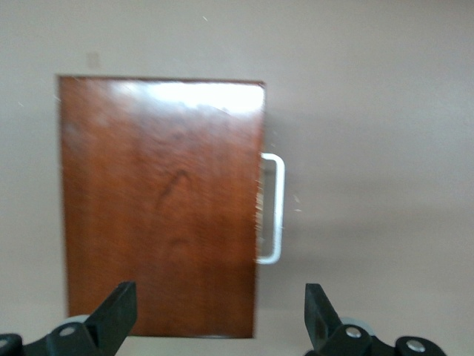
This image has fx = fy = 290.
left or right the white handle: Right.
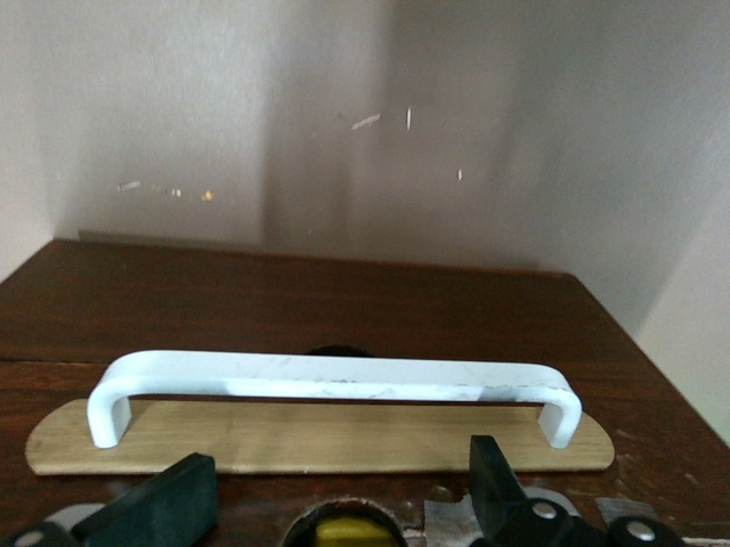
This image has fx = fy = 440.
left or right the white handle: Left.
